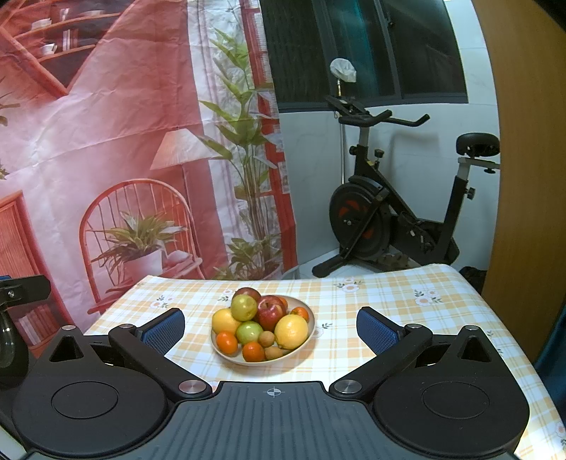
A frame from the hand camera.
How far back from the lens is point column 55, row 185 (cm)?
Around 55.6 cm.

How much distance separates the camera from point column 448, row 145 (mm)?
Approximately 1064 mm.

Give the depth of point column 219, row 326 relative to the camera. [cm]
45.4 cm or so.

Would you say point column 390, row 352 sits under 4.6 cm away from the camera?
no

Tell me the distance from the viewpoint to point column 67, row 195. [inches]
The depth is 23.2 in.

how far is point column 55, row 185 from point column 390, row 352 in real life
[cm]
It's about 84.5 cm.

